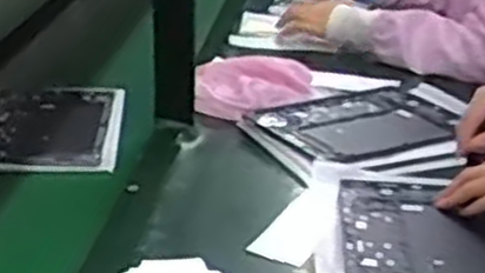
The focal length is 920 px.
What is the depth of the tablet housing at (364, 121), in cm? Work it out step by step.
Opposite edges: (244, 121), (458, 114)
Actual size: about 27.1 cm
Apparent size = sqrt((458 - 244)^2 + (121 - 114)^2) = 214 px
Distance from the camera = focal length * actual size / apparent size = 920 * 27.1 / 214 = 116.5 cm
